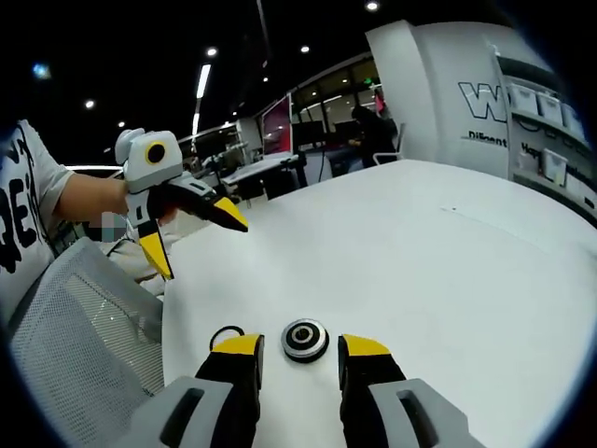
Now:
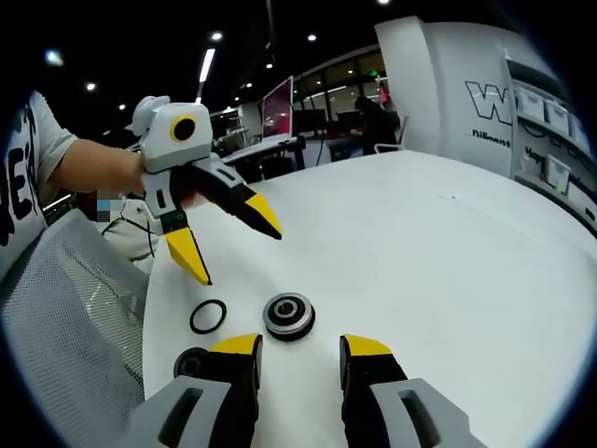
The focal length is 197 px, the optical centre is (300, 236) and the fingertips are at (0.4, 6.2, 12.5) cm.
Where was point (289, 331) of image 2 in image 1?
[305, 355]
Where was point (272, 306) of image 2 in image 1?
[290, 332]
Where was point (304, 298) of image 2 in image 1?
[318, 323]
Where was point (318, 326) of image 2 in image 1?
[330, 347]
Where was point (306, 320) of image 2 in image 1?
[321, 345]
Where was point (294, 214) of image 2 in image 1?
[296, 231]
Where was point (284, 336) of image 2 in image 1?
[300, 359]
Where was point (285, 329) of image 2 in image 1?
[302, 353]
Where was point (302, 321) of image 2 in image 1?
[317, 346]
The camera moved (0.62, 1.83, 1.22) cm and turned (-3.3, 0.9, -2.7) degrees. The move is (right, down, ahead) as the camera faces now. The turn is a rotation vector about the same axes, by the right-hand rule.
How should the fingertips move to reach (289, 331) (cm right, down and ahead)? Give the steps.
Match in image 1: (305, 355)
Lens distortion: too large to triangulate
Depth by eye ≈ 14.2 cm
Right of the camera ≈ -0.9 cm
Down from the camera ≈ 7.4 cm
From the fingertips = (right, down, depth) - fingertips = (-0.9, 7.4, 14.2) - (0.4, 6.2, 12.5) = (-1.3, 1.2, 1.7) cm
Would closing now pinch that exact spot? no
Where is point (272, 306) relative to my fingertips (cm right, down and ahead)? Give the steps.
Match in image 1: (290, 332)
Lens distortion: too large to triangulate
Depth by eye ≈ 16.2 cm
Right of the camera ≈ -2.4 cm
Down from the camera ≈ 6.1 cm
From the fingertips = (right, down, depth) - fingertips = (-2.4, 6.1, 16.2) - (0.4, 6.2, 12.5) = (-2.8, -0.1, 3.7) cm
Would closing now pinch that exact spot? no
